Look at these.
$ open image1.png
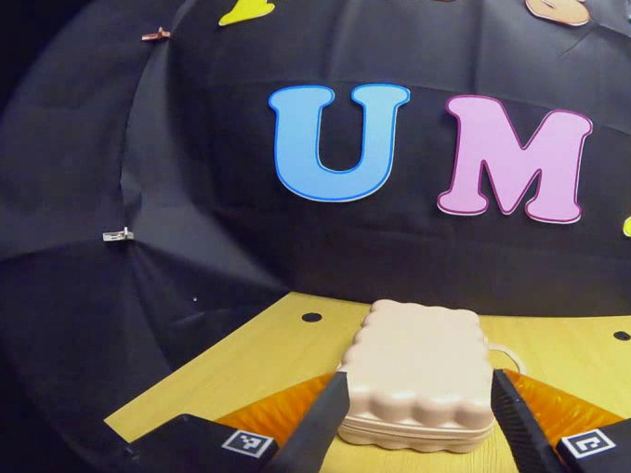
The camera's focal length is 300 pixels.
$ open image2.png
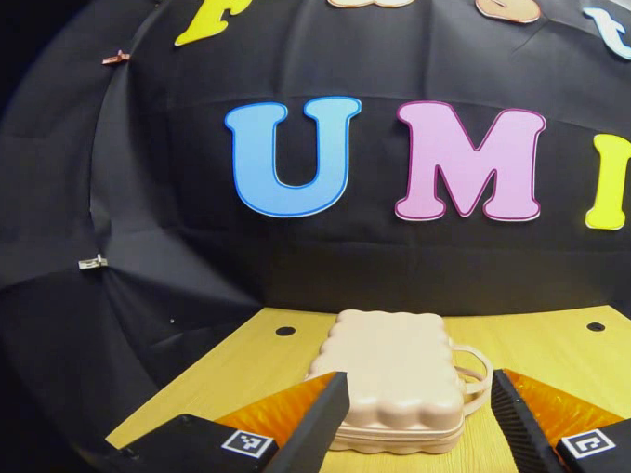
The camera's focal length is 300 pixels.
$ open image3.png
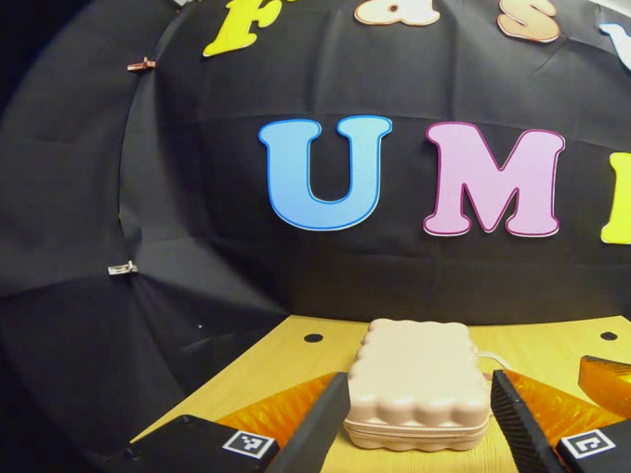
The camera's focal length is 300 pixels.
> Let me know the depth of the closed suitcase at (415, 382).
I'd say 36 cm.
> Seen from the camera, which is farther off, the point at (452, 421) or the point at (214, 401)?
The point at (214, 401) sits farther back.
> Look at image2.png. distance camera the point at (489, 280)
Depth: 67 cm.
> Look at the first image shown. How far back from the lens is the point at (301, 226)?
Somewhere near 78 cm.
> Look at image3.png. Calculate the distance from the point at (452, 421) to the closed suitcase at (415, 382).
The distance is about 9 cm.
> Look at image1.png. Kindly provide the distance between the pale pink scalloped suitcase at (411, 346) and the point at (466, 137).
That's roughly 50 cm.
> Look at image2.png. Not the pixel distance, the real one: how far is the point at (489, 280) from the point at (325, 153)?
Approximately 56 cm.
